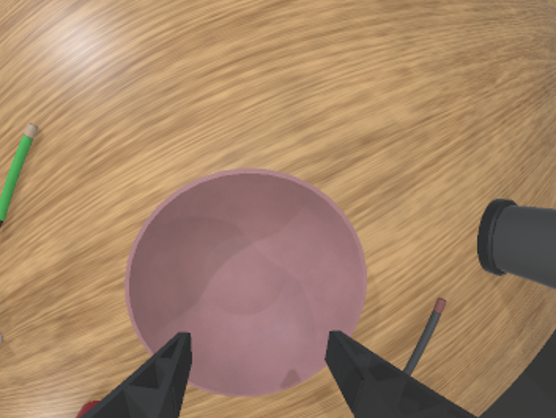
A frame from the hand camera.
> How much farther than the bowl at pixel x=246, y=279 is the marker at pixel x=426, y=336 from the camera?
Around 34 millimeters
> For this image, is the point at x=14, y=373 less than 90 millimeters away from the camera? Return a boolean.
False
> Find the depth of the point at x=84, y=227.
Around 188 millimeters
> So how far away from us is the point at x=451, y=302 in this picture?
Around 261 millimeters
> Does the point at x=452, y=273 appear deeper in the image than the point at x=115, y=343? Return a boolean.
True
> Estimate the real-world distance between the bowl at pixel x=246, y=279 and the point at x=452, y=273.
Around 224 millimeters
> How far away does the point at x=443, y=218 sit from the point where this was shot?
Around 250 millimeters
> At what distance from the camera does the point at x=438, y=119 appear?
Around 245 millimeters
